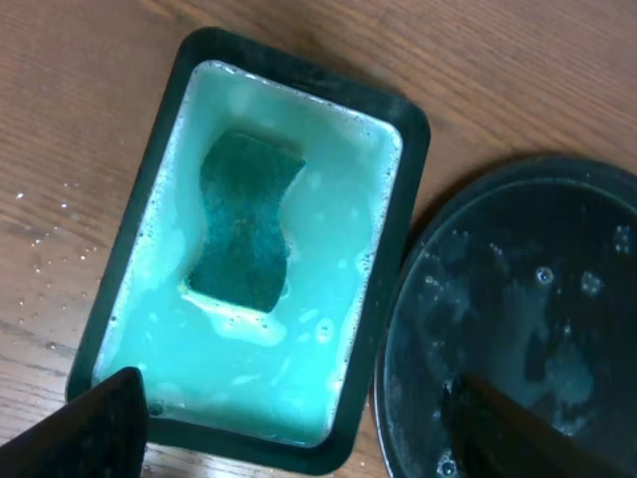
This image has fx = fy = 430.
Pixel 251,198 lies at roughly 29.3 centimeters from the camera.
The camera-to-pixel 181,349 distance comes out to 29.7 centimeters.
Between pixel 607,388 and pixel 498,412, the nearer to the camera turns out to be pixel 498,412.
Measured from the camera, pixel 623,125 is 41.9 centimeters away.
